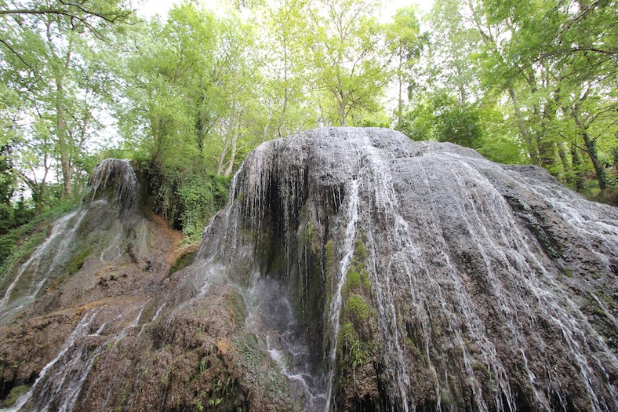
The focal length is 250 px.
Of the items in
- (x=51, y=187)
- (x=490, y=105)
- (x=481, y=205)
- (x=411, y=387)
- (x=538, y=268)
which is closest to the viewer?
(x=411, y=387)

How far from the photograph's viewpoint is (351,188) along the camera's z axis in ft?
18.8

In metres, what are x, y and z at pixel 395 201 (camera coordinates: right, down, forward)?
(1.79, -0.10, 5.27)

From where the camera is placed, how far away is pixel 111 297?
7749 mm

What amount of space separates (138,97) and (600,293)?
1348 centimetres

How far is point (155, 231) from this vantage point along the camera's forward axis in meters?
10.5

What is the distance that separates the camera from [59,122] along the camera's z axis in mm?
12552

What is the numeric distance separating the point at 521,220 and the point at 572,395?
2876 millimetres

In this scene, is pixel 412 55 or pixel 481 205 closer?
pixel 481 205

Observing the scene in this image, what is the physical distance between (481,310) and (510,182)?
3285 mm

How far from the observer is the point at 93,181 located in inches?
442

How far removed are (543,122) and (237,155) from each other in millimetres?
18229

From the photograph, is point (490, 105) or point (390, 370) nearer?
point (390, 370)

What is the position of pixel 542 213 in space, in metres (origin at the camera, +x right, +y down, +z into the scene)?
(4.41, 0.15, 4.81)

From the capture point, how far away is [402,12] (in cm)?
1586

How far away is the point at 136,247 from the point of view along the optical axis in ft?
30.8

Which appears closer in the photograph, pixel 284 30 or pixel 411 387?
pixel 411 387

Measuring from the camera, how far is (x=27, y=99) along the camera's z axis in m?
9.62

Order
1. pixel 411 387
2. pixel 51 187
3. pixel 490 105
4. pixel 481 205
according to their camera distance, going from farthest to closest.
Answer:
1. pixel 51 187
2. pixel 490 105
3. pixel 481 205
4. pixel 411 387

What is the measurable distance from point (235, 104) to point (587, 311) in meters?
16.7

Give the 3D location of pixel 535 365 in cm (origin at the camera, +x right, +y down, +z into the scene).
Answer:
(284, 200, 320)

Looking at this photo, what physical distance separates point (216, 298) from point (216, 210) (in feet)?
23.1

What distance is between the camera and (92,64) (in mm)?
11825
